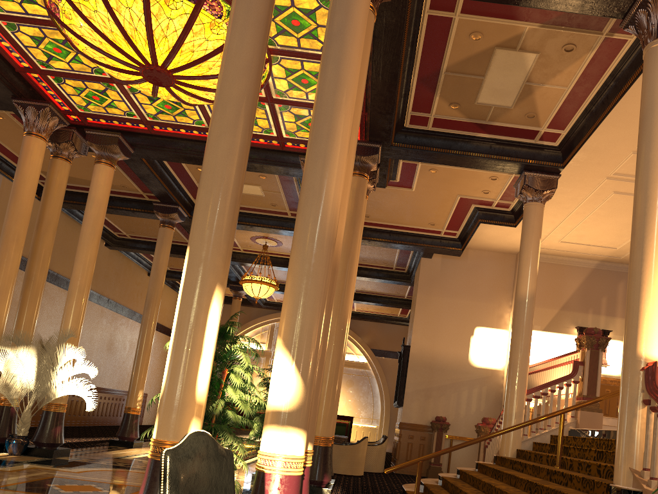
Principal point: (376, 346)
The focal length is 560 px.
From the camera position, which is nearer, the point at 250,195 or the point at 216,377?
the point at 216,377

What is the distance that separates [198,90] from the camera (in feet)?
26.6

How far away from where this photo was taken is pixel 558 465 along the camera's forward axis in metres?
7.18

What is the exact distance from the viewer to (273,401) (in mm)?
4265

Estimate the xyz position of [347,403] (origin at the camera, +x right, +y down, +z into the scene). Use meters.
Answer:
(-1.13, 2.65, 26.00)

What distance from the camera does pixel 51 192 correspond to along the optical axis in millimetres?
10203

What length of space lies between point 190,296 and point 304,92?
5.69 metres

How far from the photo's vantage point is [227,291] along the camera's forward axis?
24732 millimetres

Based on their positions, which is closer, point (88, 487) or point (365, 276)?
point (88, 487)

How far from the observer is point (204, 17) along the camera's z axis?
691cm

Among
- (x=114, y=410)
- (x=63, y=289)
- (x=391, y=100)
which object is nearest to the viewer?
(x=391, y=100)

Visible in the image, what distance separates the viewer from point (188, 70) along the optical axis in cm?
761

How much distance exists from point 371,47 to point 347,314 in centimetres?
394

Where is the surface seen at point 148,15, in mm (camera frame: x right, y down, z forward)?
(-2785, -4022, 6798)

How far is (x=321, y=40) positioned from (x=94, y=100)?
4.74m

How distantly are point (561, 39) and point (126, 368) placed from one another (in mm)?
19087

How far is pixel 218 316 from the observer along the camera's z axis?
444 cm

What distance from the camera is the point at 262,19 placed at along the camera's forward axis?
15.4 feet

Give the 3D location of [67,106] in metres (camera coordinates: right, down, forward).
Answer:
(-5.56, -4.32, 10.06)

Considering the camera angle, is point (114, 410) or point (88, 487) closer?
point (88, 487)

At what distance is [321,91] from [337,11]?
718 millimetres

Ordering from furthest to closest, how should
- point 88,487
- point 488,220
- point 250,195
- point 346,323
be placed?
point 250,195 → point 488,220 → point 346,323 → point 88,487

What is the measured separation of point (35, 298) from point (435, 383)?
9467mm
